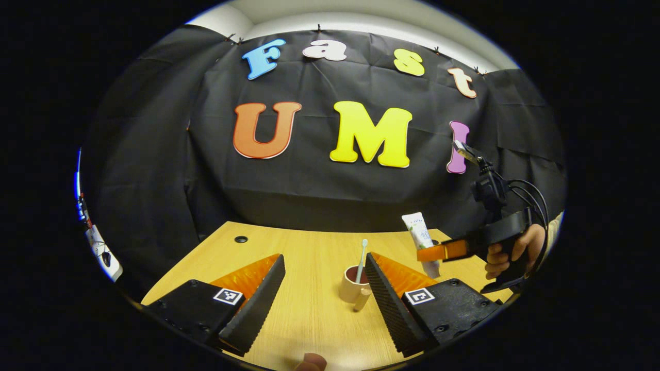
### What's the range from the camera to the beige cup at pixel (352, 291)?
0.285m

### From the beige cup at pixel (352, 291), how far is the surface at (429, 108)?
0.858m

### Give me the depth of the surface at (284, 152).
0.619m

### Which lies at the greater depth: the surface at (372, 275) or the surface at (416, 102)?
The surface at (416, 102)

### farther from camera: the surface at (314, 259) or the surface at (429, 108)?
The surface at (429, 108)

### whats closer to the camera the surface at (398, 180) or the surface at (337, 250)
The surface at (337, 250)

